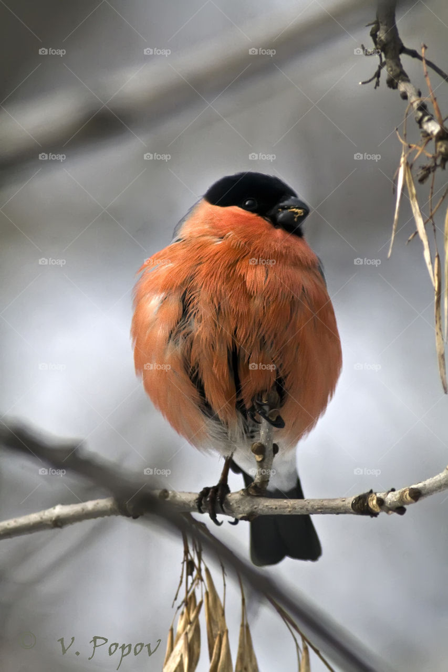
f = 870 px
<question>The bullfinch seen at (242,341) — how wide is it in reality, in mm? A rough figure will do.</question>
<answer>around 76 millimeters</answer>
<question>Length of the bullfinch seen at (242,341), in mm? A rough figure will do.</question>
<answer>around 145 millimeters</answer>
